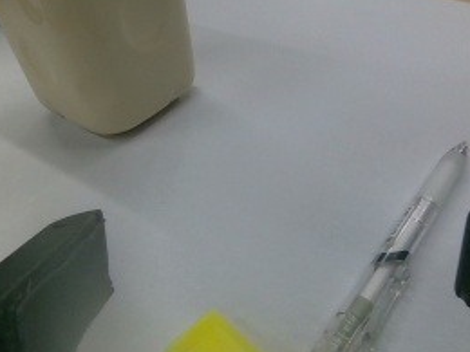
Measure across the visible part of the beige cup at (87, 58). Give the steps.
Actual size ≈ 9.3 cm
Opposite edges: (18, 58), (192, 58)
Size in the image = 192 − 18 = 174 px
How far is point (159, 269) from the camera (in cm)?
16.1
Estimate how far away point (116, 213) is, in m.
0.185
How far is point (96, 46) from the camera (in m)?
0.183
